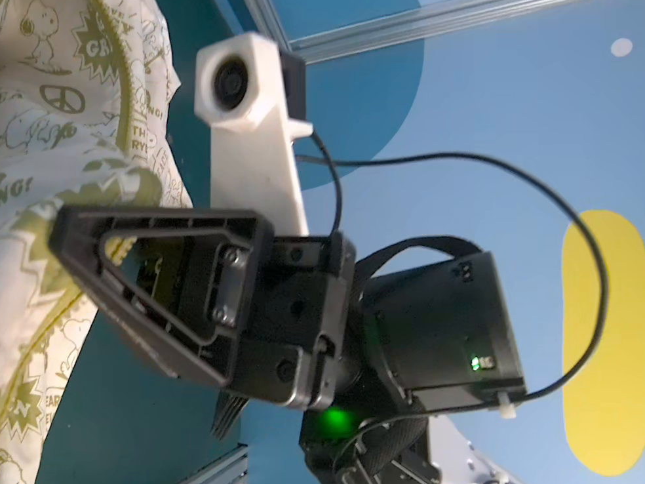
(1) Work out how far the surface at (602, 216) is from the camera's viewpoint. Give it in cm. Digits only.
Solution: 72.8
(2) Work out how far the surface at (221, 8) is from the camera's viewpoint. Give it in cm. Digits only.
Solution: 71.6
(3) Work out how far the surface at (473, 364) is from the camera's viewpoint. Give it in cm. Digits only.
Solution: 21.0
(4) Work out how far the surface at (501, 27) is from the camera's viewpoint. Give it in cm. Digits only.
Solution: 77.7
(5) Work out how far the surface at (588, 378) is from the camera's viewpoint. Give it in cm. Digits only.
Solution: 70.9
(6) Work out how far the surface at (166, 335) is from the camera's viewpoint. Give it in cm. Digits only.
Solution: 13.3
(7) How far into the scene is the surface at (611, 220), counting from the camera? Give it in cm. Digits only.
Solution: 72.7
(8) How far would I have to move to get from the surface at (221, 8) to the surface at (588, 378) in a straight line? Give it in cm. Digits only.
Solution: 72.8
